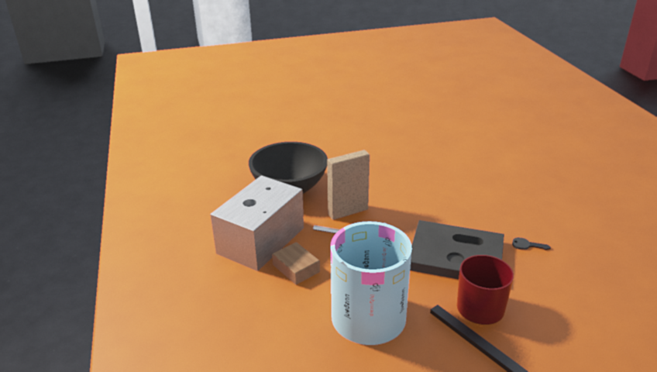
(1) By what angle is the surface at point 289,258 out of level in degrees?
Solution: 0°
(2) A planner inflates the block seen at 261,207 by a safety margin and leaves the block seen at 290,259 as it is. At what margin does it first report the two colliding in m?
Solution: 0.008 m
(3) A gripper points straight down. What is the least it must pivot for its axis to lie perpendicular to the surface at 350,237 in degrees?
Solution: 90°
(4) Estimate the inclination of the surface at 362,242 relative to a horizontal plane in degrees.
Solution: 90°
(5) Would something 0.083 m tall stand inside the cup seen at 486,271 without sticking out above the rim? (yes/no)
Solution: no
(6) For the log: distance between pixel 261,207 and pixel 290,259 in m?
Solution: 0.063 m
